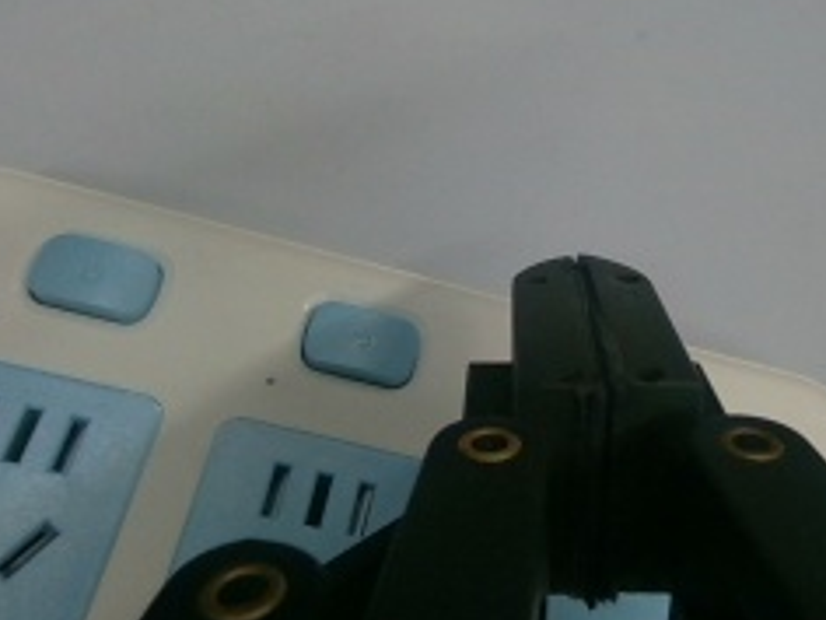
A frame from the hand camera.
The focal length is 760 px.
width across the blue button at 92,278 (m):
0.011
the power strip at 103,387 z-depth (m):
0.112
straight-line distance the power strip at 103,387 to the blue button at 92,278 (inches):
0.7
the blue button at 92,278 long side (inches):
0.7
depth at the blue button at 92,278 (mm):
117
